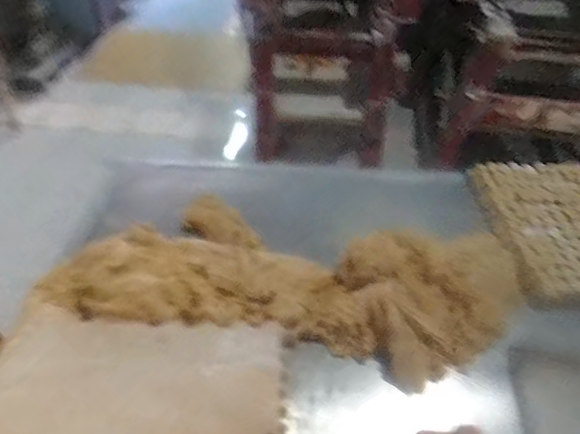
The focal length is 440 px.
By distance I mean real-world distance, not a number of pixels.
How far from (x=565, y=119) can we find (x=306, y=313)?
2.296 meters

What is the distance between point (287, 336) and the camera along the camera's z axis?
79.1cm

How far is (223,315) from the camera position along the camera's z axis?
80.2 cm

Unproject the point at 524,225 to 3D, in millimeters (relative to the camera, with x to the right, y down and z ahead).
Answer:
(550, 20, 1028)

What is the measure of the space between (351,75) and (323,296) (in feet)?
5.022

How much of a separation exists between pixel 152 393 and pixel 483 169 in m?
0.931

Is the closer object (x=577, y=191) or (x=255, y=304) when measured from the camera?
(x=255, y=304)

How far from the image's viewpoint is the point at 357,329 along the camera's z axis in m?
0.786

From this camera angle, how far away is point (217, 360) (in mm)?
743

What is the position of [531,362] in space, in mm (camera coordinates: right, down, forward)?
(438, 263, 794)

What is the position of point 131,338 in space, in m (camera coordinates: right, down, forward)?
(-0.275, 0.211, 0.760)

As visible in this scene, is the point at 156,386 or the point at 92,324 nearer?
the point at 156,386

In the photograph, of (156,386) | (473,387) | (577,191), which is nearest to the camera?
(156,386)

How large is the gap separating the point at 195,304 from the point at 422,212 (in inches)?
26.02

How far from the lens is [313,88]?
244.4 cm

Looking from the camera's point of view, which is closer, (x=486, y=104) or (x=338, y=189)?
(x=338, y=189)

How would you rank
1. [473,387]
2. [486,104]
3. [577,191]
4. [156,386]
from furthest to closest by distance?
1. [486,104]
2. [577,191]
3. [473,387]
4. [156,386]

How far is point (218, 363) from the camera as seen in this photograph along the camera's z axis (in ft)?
2.425

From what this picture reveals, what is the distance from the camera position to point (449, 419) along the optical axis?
741mm

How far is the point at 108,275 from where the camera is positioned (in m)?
0.812

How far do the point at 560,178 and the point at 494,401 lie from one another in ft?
2.386

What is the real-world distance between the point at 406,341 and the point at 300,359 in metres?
0.189

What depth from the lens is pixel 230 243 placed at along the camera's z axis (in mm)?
915
